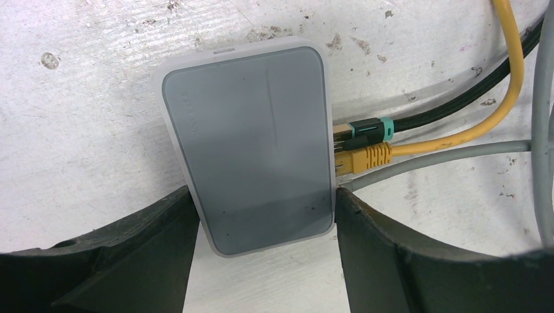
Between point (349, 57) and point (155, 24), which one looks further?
point (349, 57)

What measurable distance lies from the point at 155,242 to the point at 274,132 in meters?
0.062

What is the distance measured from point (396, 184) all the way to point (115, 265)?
167 millimetres

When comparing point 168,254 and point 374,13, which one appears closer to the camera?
point 168,254

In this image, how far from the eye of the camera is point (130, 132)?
0.468ft

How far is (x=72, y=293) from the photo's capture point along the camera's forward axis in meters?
0.058

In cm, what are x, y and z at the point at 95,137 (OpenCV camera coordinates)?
(-9.0, -1.1, 14.0)

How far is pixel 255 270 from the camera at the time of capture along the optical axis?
7.35 inches

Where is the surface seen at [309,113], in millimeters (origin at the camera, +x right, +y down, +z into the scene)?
(14, -20, 120)

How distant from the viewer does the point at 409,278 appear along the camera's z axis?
0.203ft

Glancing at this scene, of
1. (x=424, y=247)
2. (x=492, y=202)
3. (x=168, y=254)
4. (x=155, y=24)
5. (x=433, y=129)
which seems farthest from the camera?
(x=492, y=202)

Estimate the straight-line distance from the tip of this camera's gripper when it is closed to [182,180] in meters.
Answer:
0.047

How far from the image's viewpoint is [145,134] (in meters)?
0.144

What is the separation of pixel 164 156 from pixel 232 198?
0.153 feet

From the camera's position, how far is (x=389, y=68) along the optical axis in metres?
0.159

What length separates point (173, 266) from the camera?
109 mm

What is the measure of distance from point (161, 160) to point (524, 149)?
0.787ft

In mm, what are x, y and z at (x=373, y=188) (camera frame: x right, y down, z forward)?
(64, 19, 184)

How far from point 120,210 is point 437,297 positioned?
0.506 feet

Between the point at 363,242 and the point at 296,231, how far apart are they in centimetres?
5.9

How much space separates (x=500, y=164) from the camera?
0.199 metres

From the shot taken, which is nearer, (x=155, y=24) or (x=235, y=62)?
(x=235, y=62)

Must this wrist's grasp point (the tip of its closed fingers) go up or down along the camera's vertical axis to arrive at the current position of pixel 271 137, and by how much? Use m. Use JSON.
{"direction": "up", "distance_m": 0.026}

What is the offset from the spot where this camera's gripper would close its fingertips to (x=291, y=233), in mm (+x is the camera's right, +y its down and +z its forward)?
(14, 22, 1)

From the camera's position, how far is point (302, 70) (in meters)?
0.111

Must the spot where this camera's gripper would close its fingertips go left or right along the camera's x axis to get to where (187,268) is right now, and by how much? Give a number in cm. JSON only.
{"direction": "left", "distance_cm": 3.4}

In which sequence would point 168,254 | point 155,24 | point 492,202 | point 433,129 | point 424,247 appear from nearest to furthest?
point 424,247
point 168,254
point 155,24
point 433,129
point 492,202
